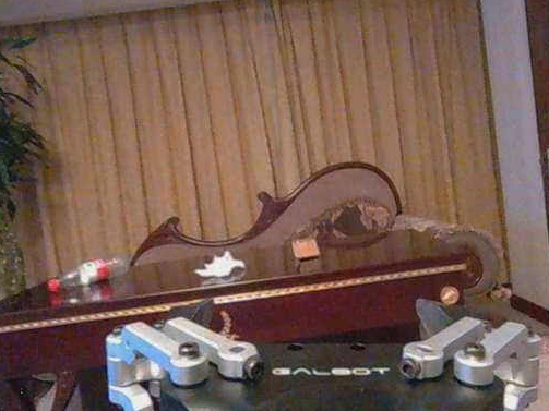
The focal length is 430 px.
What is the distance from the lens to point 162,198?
3.109 m

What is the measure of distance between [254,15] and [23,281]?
7.545 feet

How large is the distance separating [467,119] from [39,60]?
10.128 ft

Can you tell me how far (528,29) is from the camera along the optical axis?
2152 mm

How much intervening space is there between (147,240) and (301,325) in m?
1.805

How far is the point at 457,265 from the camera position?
3.124 feet

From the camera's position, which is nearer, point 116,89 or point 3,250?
point 3,250

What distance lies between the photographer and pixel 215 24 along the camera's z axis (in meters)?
3.038

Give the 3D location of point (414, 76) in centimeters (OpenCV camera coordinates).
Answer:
(101.7, -93.7, 305.4)

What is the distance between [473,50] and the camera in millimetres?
3036

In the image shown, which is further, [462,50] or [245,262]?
[462,50]

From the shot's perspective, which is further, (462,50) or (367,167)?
(462,50)

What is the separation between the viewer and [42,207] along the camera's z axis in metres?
3.116

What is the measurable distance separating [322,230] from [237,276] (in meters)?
1.315

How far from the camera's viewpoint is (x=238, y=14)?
119.47 inches

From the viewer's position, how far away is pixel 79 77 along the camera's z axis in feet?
10.063

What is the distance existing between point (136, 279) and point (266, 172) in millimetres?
1976

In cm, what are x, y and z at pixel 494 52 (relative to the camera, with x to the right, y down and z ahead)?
(135.1, -93.7, 253.9)

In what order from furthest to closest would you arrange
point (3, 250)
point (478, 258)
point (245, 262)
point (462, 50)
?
1. point (462, 50)
2. point (3, 250)
3. point (478, 258)
4. point (245, 262)

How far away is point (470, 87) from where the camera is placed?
3046 millimetres

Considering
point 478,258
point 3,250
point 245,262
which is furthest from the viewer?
point 3,250

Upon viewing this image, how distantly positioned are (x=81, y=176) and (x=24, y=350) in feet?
7.578

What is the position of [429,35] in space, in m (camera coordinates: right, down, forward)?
(1.126, -1.237, 3.040)
